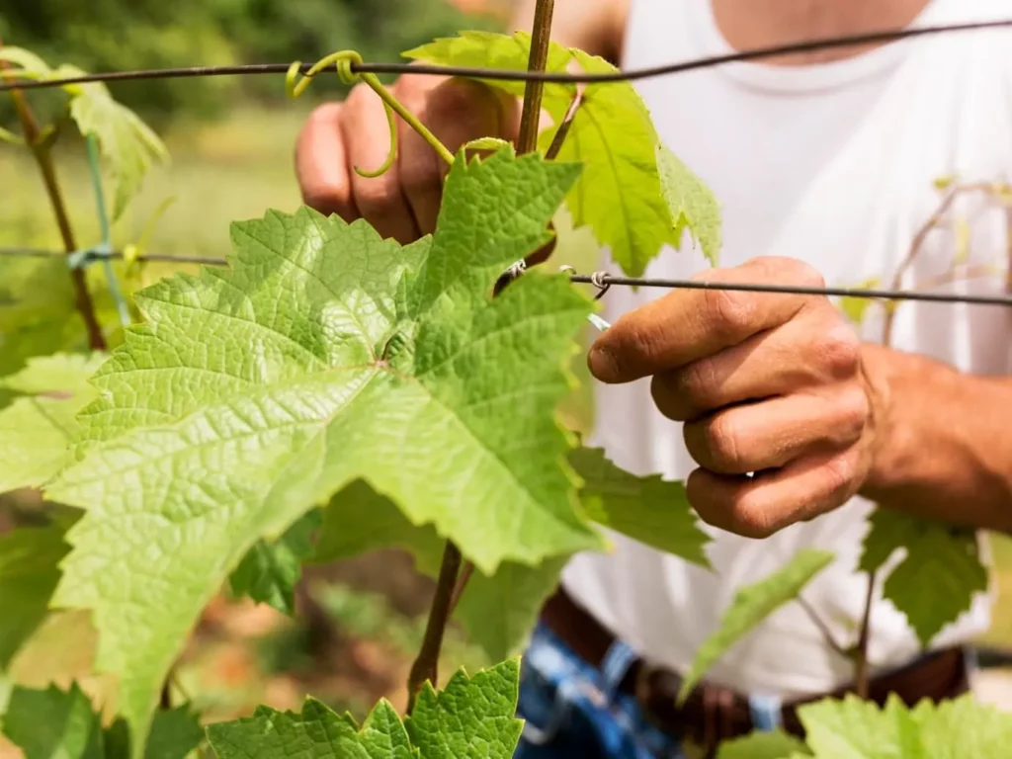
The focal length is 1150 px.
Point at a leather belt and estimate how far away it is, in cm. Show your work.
Pixel: (729, 705)
Edges: (542, 620), (964, 692)
Size in pixels = √((964 - 542)² + (692 - 620)²) = 428 px
True size ≈ 30.0 cm
Depth = focal length × true size / size in pixels = 1150 × 30.0 / 428 = 80.6 cm
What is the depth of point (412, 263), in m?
0.38
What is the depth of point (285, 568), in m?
0.46
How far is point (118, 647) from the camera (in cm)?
31.4
